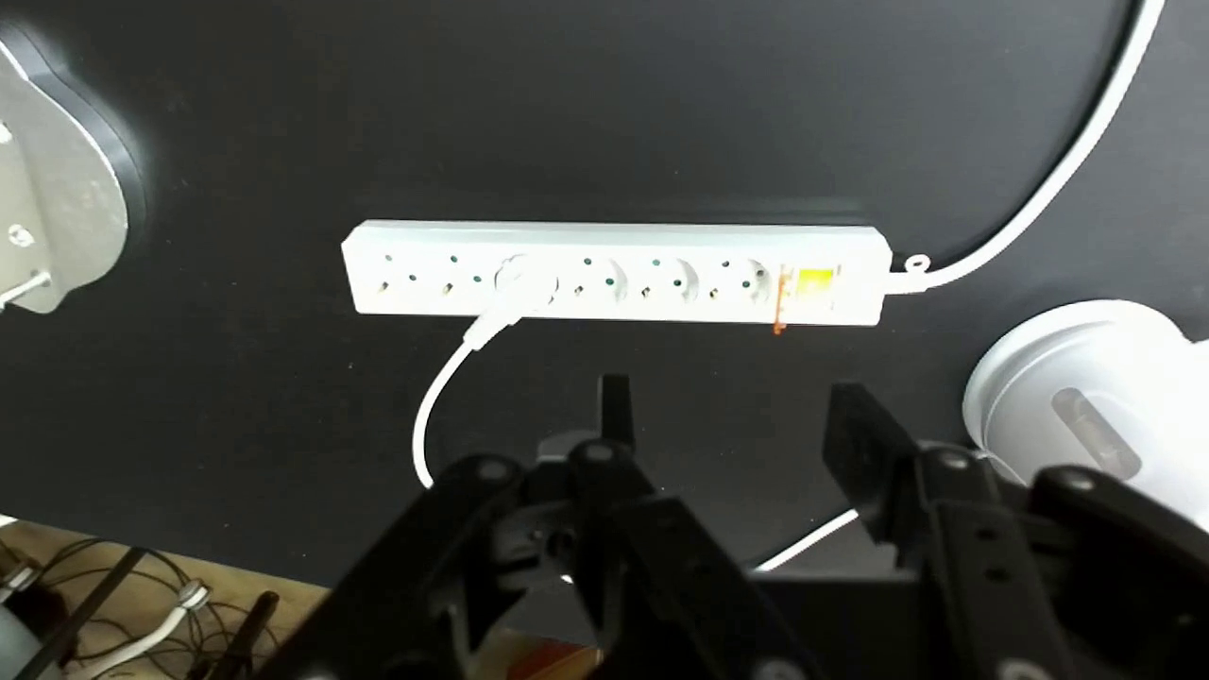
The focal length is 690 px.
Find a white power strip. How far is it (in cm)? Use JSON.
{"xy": [644, 272], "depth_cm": 42.0}
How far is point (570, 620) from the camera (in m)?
0.630
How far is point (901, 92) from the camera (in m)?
0.383
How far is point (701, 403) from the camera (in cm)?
50.0
